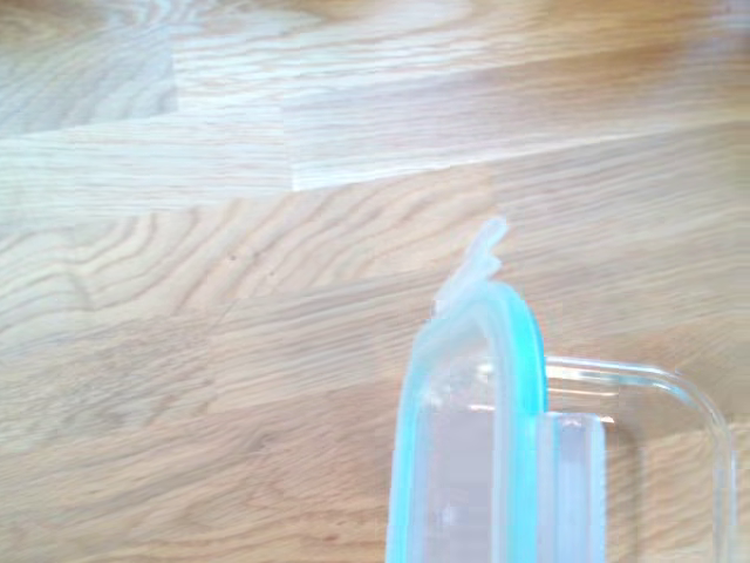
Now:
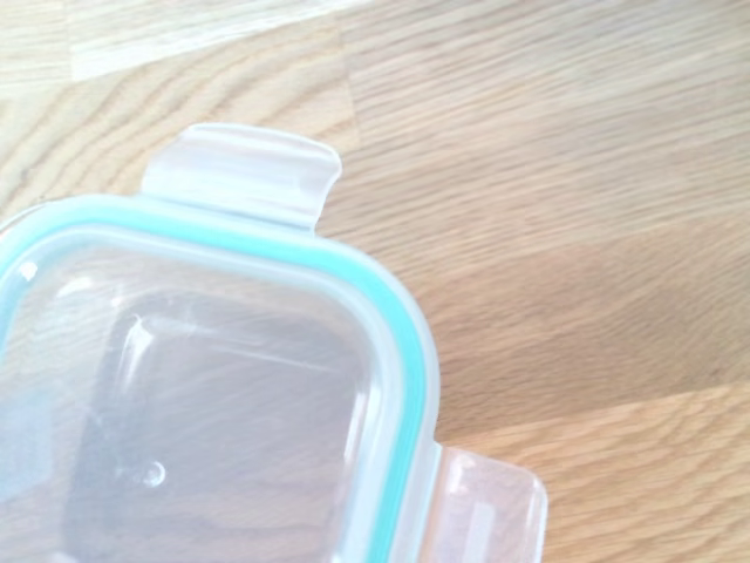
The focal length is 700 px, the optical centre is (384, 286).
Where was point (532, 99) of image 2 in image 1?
[618, 232]
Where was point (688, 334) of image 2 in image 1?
[716, 391]
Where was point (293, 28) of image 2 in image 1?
[457, 169]
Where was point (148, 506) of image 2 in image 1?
[367, 501]
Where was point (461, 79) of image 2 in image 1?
[571, 214]
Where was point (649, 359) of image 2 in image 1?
[693, 406]
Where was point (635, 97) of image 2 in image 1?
[681, 237]
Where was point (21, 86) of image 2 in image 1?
[252, 190]
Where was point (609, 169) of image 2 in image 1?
[667, 282]
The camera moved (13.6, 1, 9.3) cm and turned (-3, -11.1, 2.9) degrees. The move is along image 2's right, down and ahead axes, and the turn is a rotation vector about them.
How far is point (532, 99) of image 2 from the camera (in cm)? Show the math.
Same point in image 1: (618, 232)
Lens distortion: small
Corrected for the turn = (618, 232) rotated by (3, 11.1, -2.9) degrees = (779, 172)
Disparity in x = 779 - 532 = 247 px
Pixels from centre = 779 - 384 = 395 px
Depth = (focal length * move right - pixels from centre * move ahead) / disparity = (700 * 13.6 - 395 * 9.3) / 247 = (9520 - 3673.5) / 247 = 5846.5 / 247 = 23.7 cm
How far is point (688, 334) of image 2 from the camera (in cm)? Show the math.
Same point in image 1: (716, 391)
Lens distortion: small
Corrected for the turn = (716, 391) rotated by (3, 11.1, -2.9) degrees = (903, 342)
Disparity in x = 903 - 688 = 215 px
Pixels from centre = 903 - 384 = 519 px
Depth = (focal length * move right - pixels from centre * move ahead) / disparity = (700 * 13.6 - 519 * 9.3) / 215 = (9520 - 4826.7) / 215 = 4693.3 / 215 = 21.8 cm
